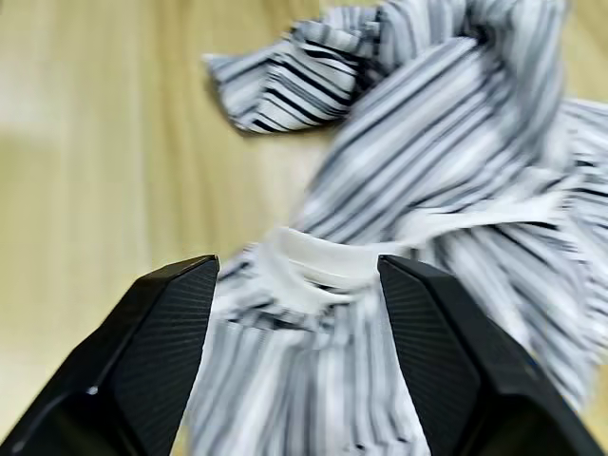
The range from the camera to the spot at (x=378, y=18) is 0.20 metres.
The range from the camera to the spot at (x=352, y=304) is 0.16 metres.
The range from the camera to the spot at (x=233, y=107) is 0.20 metres.
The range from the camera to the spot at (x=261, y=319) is 0.15 metres.
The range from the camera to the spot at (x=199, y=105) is 0.21 metres.
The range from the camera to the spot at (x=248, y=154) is 0.20 metres.
